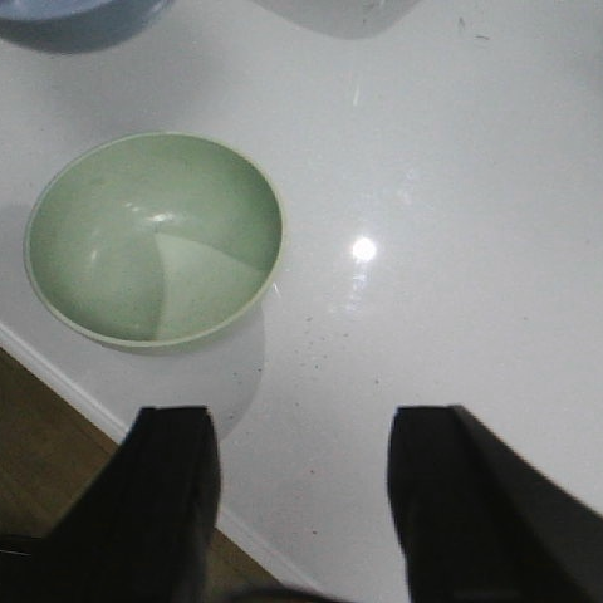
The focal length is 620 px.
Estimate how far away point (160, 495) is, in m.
0.088
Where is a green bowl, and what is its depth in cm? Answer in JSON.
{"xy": [155, 235], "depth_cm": 37.7}
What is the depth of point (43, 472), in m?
1.030
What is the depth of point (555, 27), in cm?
49.9
